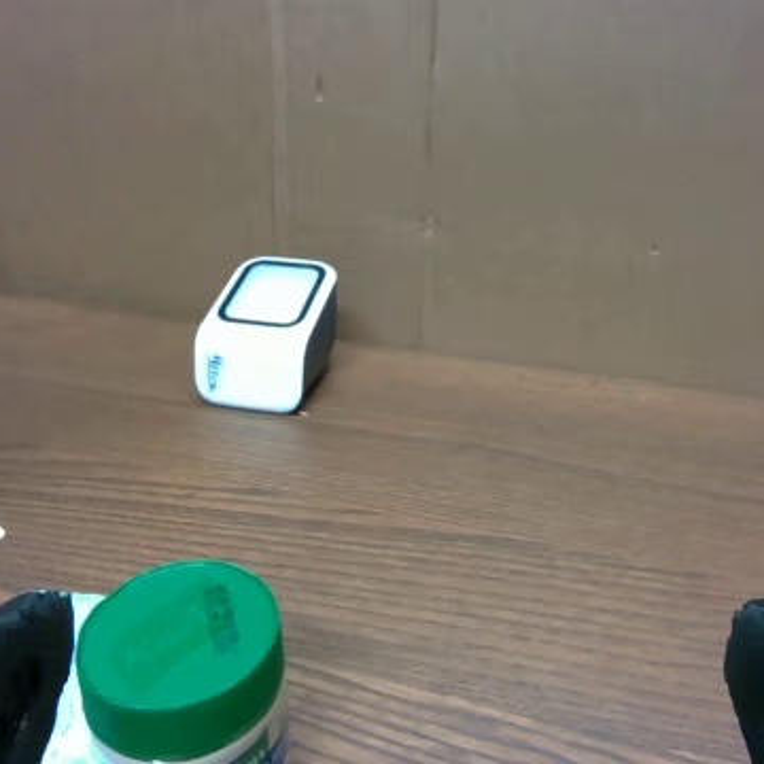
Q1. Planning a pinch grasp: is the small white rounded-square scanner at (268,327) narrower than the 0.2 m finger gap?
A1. yes

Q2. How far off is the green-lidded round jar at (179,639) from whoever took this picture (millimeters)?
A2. 224 mm

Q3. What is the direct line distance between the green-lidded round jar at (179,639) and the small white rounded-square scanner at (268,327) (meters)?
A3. 0.326 m

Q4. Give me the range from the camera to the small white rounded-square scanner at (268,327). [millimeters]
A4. 524 mm

